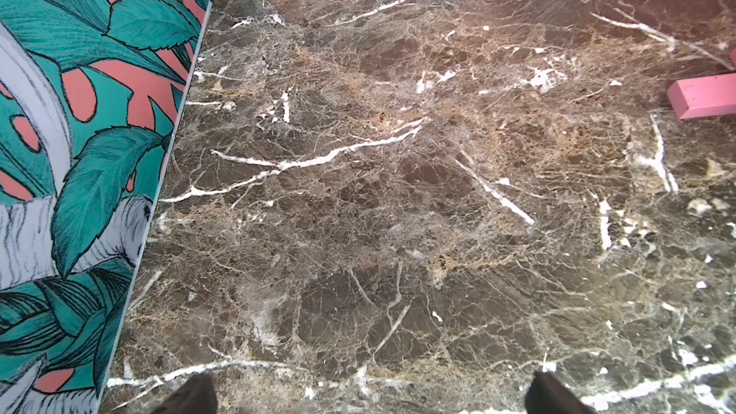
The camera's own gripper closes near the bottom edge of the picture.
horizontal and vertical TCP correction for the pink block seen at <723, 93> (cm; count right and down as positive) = [29.4, -4.0]
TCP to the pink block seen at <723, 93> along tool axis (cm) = 22.0
